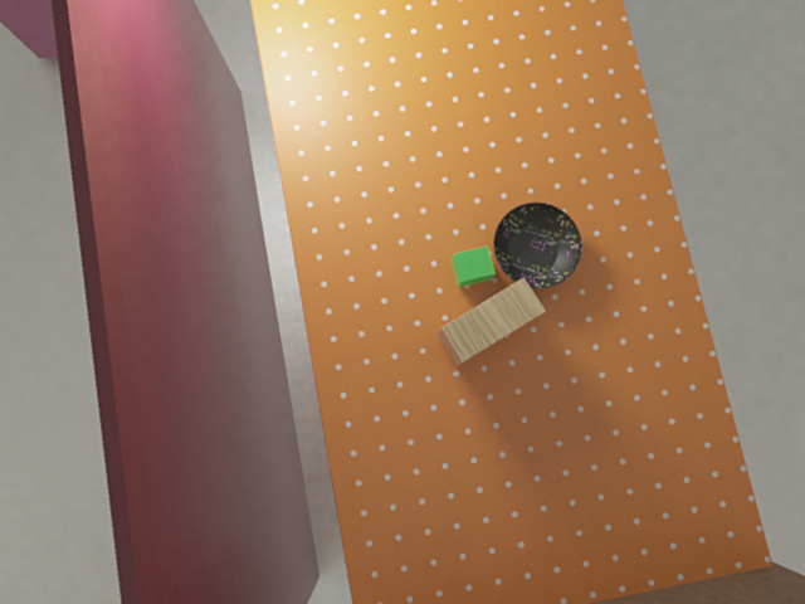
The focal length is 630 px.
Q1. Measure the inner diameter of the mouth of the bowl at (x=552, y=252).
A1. ~168 millimeters.

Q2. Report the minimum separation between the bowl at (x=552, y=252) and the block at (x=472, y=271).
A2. ~11 millimeters.

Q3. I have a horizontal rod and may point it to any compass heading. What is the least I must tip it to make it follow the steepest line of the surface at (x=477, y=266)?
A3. ~0 deg.

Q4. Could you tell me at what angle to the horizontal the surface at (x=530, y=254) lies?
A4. ~0 deg.

